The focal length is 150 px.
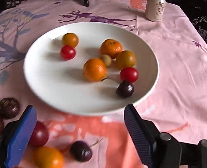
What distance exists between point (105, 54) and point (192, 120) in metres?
0.204

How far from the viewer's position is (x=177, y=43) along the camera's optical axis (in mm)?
379

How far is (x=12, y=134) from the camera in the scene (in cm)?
7.4

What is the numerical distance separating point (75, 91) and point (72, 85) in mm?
15

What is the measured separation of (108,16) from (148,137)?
1.452 feet

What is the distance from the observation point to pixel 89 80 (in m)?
0.258

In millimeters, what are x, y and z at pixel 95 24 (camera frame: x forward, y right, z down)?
(359, -18, -149)

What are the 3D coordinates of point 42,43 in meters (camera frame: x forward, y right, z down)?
(0.302, -0.132, -0.087)

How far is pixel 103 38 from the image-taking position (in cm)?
35.3

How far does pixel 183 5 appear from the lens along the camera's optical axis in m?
0.949

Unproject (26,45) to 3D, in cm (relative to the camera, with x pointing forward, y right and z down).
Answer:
(33.3, -19.2, -9.4)

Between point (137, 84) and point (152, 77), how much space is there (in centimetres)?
3.0

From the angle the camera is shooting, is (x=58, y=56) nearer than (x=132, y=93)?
No

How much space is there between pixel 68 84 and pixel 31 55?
9.7 centimetres

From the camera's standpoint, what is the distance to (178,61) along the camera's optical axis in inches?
13.07

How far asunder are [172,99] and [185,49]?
0.184 m

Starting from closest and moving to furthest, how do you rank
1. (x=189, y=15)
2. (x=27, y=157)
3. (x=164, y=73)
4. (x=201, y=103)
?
(x=27, y=157)
(x=201, y=103)
(x=164, y=73)
(x=189, y=15)

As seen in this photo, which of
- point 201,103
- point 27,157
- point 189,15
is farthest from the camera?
point 189,15

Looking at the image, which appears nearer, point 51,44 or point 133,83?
point 133,83

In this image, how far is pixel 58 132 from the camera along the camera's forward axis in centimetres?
21.1

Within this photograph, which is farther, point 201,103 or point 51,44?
point 51,44

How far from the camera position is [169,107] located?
249 millimetres

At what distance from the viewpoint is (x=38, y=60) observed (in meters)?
0.281
